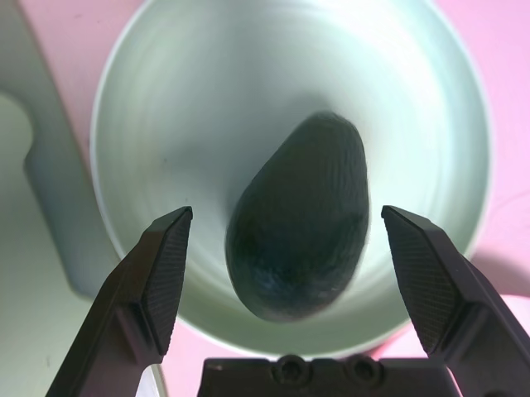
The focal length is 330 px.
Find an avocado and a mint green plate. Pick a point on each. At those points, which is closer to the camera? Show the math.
Avocado: at (303, 216), depth ~ 11.2 cm
Mint green plate: at (174, 107), depth ~ 15.5 cm
Depths: 11.2 < 15.5
Closer: avocado
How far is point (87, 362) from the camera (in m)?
0.065
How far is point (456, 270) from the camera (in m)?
0.082
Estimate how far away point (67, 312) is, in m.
0.153
